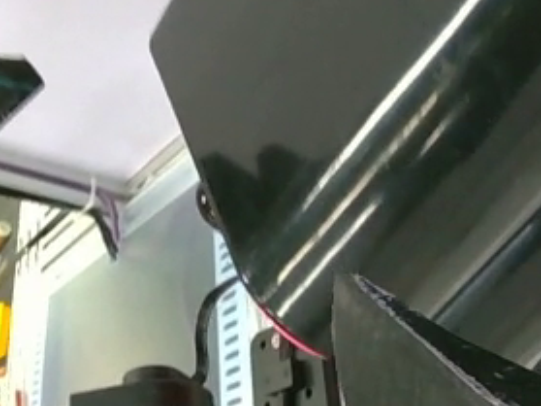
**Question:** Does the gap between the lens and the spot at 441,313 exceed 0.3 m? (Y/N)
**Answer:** N

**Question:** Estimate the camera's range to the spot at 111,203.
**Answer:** 0.741 m

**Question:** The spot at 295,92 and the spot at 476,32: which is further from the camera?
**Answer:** the spot at 295,92

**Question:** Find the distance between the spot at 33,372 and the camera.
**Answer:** 0.832 m

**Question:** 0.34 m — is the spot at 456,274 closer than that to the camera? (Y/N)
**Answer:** Y

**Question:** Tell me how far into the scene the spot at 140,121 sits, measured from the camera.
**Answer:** 0.664 m

